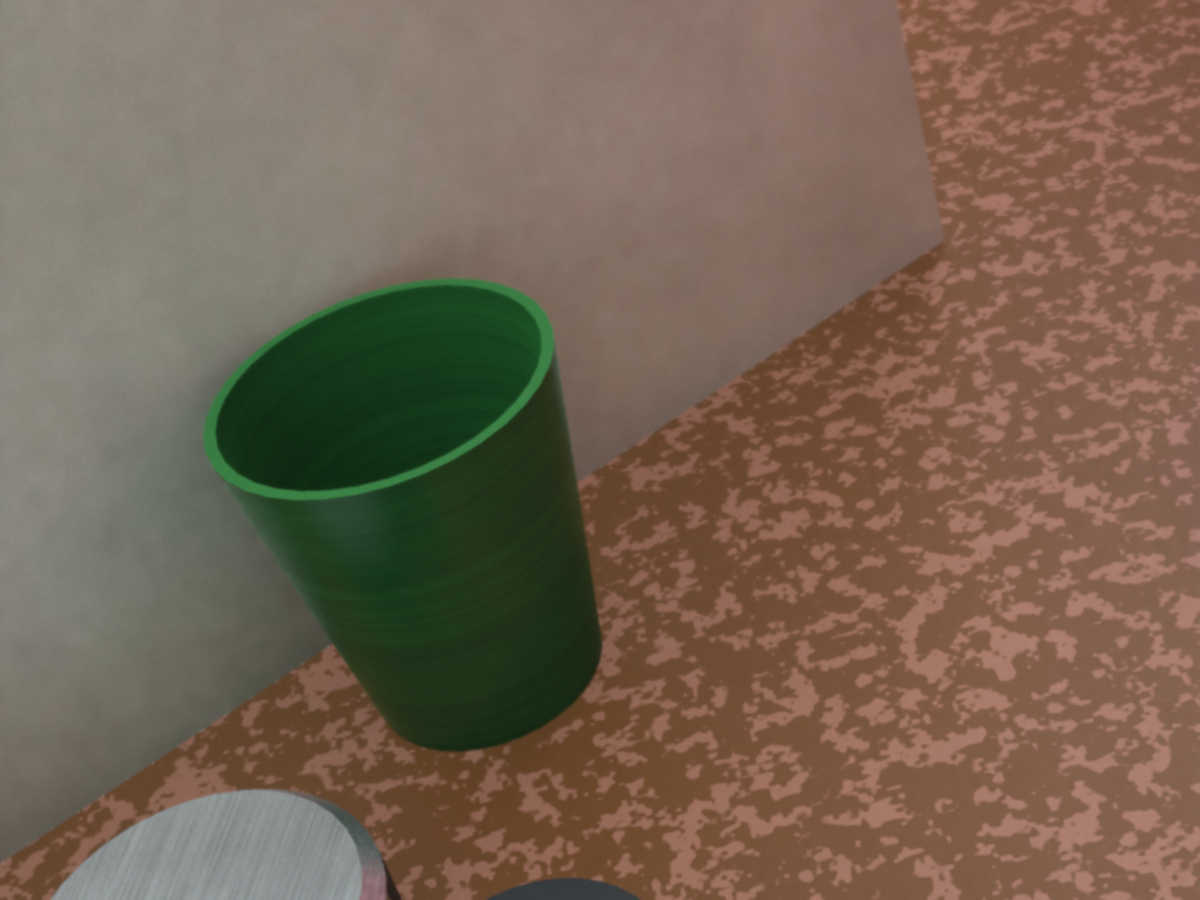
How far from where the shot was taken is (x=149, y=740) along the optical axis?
566 millimetres

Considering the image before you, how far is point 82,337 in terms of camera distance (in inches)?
20.24

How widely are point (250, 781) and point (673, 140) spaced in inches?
8.02

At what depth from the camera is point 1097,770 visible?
1.582 ft

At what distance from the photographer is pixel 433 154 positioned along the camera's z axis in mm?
552

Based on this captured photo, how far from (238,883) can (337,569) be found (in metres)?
0.07

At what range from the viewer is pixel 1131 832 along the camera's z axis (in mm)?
466

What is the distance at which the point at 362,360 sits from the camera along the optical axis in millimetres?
551

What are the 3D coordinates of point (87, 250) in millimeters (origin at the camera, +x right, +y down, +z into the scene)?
(-119, -46, 507)

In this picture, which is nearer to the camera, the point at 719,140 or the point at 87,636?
the point at 87,636

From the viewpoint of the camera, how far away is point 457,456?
1.572 ft

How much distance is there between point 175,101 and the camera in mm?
506

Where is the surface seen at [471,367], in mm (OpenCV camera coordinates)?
(-32, -21, 550)

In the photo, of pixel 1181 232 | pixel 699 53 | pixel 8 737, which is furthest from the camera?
pixel 1181 232

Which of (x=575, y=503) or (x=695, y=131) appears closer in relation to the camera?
(x=575, y=503)

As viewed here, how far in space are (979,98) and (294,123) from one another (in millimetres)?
291

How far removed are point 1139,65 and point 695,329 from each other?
0.20 meters
